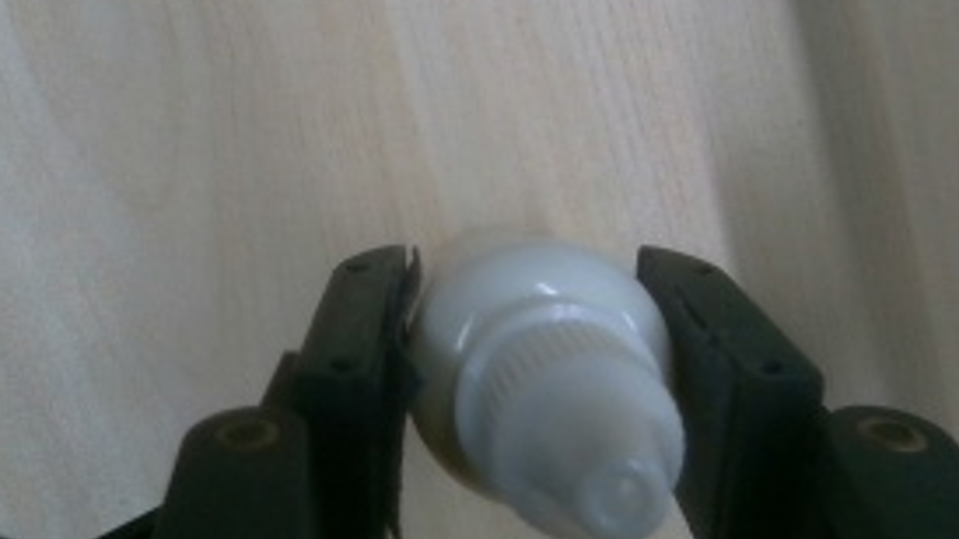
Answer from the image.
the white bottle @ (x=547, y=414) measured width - 1.0 inches
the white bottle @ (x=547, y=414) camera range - 2.8 inches
